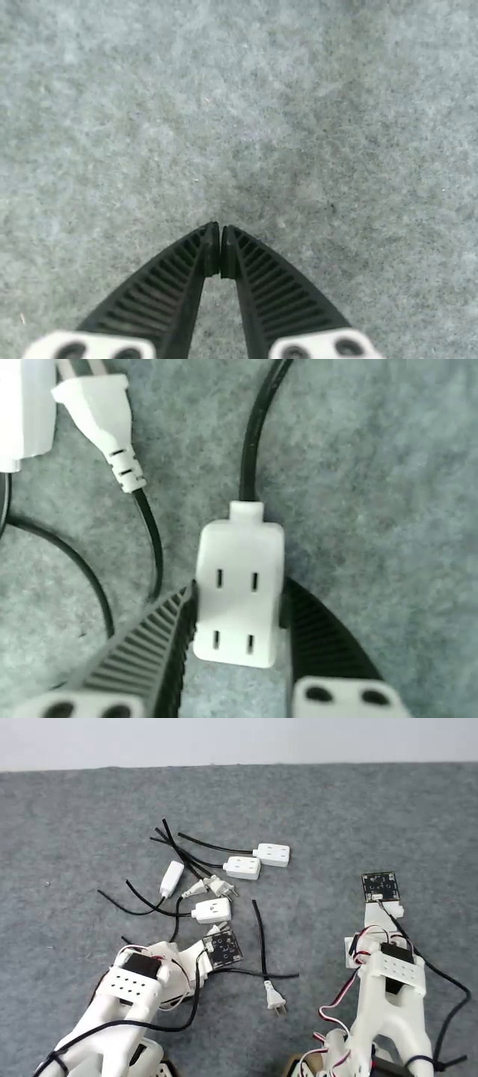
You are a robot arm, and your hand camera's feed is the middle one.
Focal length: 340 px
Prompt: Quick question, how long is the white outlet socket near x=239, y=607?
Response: 5.5 centimeters

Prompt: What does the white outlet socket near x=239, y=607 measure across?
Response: 2.9 centimeters

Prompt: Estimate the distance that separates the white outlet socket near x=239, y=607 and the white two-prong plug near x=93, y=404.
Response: 8.0 centimeters

